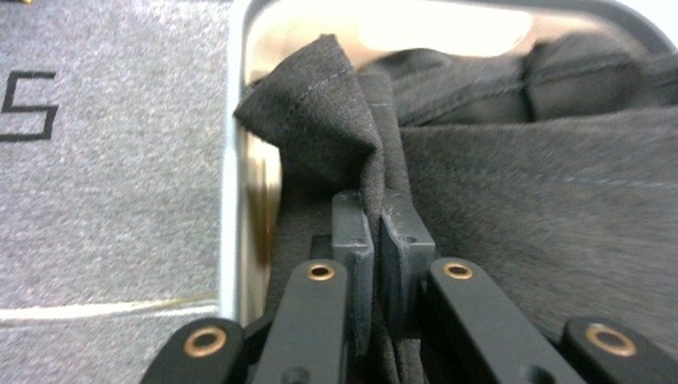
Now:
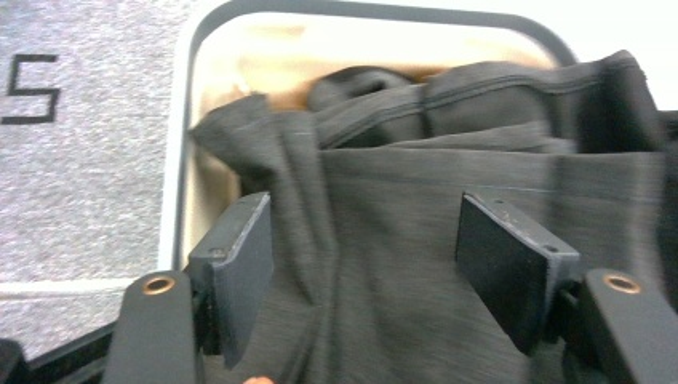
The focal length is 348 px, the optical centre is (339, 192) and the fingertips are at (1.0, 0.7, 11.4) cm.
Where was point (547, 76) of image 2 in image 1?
[640, 63]
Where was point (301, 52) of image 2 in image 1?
[354, 29]
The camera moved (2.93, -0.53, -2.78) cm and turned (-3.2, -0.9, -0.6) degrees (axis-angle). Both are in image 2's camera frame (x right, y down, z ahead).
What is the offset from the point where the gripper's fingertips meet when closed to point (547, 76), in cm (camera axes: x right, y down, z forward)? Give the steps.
Match in image 1: (640, 63)
Lens distortion: small
Without the rotation = (640, 63) rotated by (3.2, 0.9, 0.6) degrees = (658, 42)
Shift in x = 658 - 547 = 111 px
Pixels from centre = 658 - 339 = 319 px
Depth = (focal length × move right - pixels from centre × move ahead) / shift = (348 × 2.93 - 319 × (-2.78)) / 111 = (1019.64 - (-886.82)) / 111 = 1906.46 / 111 = 17.2 cm
Right of the camera = (x - centre x) × depth / focal length = (547 - 339) × 17.2 / 348 = 10.3 cm
Down from the camera = (y - centre y) × depth / focal length = (76 - 192) × 17.2 / 348 = -5.7 cm
From the fingertips = (right, down, depth) - fingertips = (10.3, -5.7, 17.2) - (1.0, 0.7, 11.4) = (9.3, -6.4, 5.8) cm
Between the fingers? no
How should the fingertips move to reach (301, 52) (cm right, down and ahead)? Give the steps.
Match in image 1: (354, 29)
Lens distortion: small
Without the rotation = (354, 29) rotated by (3.2, 0.9, 0.6) degrees = (362, 5)
Shift in x = 362 - 301 = 61 px
Pixels from centre = 362 - 339 = 23 px
Depth = (focal length × move right - pixels from centre × move ahead) / shift = (348 × 2.93 - 23 × (-2.78)) / 61 = (1019.64 - (-63.94)) / 61 = 1083.58 / 61 = 17.8 cm
Right of the camera = (x - centre x) × depth / focal length = (301 - 339) × 17.8 / 348 = -1.9 cm
Down from the camera = (y - centre y) × depth / focal length = (52 - 192) × 17.8 / 348 = -7.2 cm
From the fingertips = (right, down, depth) - fingertips = (-1.9, -7.2, 17.8) - (1.0, 0.7, 11.4) = (-2.9, -7.9, 6.4) cm
Between the fingers? no
